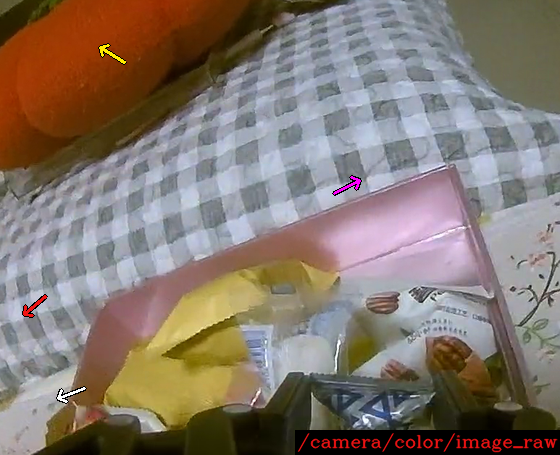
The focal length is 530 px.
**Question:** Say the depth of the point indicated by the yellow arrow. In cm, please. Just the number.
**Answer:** 39.6

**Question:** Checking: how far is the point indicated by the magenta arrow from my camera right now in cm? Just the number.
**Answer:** 31.6

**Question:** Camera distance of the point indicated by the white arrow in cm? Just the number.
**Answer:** 38.0

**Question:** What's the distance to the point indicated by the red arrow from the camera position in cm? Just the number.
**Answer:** 39.7

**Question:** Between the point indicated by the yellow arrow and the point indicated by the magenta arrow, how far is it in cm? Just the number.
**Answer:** 23.8

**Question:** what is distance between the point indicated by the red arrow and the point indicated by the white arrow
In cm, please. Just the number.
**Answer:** 7.3

